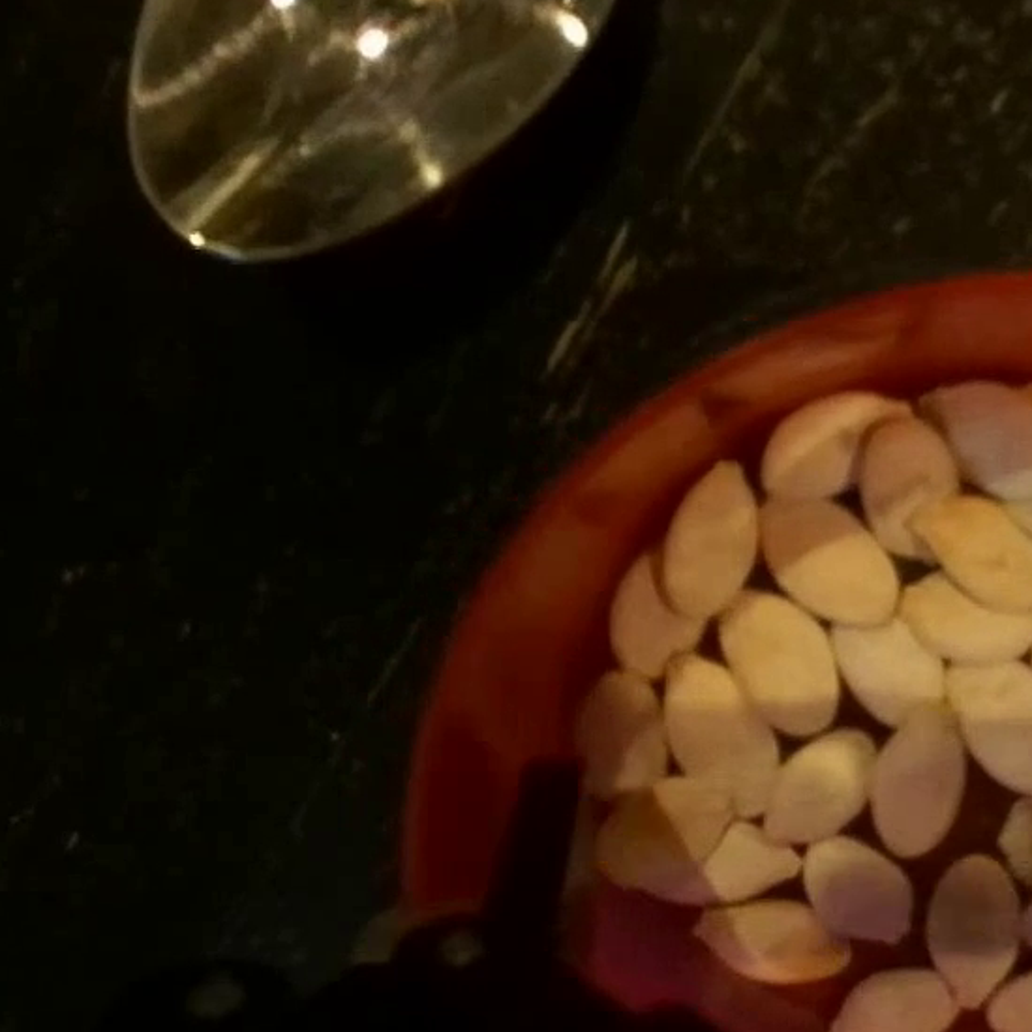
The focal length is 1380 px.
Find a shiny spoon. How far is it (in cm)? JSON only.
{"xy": [334, 75], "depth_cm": 13.9}
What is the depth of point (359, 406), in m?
0.171
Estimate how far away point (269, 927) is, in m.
0.192
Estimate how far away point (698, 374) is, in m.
0.154
